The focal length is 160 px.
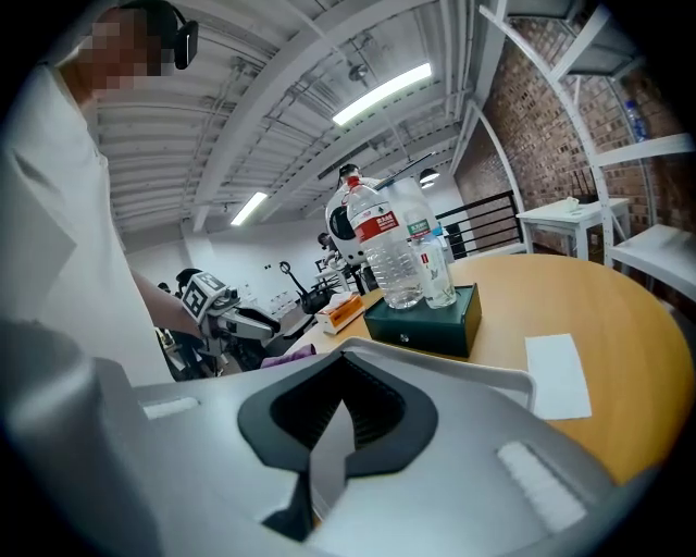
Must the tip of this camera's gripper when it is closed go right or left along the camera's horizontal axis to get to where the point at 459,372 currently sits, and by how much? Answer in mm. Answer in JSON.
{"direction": "right", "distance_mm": 176}

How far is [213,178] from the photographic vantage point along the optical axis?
1713 millimetres

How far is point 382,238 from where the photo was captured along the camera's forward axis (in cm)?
33.8

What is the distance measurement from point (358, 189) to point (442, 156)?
17.878 ft

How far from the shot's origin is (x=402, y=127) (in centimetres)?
249.7

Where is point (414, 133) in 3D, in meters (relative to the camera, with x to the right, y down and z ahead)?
(1.489, -3.058, 2.776)

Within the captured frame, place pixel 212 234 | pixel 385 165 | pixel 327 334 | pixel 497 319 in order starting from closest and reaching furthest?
1. pixel 497 319
2. pixel 327 334
3. pixel 212 234
4. pixel 385 165

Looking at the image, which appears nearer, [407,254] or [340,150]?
[407,254]

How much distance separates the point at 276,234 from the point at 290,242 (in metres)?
0.462

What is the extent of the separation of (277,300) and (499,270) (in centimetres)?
410.8

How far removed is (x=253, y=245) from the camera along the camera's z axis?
3.881 m

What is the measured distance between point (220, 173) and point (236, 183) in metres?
0.968

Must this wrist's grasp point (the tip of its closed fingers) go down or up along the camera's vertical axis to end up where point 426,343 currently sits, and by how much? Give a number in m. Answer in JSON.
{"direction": "down", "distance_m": 0.079}

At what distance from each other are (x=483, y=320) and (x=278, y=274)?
4.381 m

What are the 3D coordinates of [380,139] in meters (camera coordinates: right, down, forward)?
(0.683, -2.717, 2.758)

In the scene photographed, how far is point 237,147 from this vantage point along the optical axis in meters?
1.440

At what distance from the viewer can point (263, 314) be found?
0.303 m

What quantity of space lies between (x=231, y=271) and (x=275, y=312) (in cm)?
141.4

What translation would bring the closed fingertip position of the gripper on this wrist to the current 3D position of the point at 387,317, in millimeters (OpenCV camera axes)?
(100, 45, 253)

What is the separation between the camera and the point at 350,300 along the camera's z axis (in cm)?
58.0

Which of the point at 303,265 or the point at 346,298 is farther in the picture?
the point at 303,265

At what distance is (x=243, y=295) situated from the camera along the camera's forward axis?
3.339m

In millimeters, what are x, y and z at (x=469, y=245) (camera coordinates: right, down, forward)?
(2627, -613, 3019)

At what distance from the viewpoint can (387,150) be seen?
10.581ft

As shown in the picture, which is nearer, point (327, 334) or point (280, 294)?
point (327, 334)

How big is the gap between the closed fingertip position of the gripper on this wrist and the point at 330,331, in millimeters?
462

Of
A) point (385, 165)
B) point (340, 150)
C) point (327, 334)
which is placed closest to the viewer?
point (327, 334)
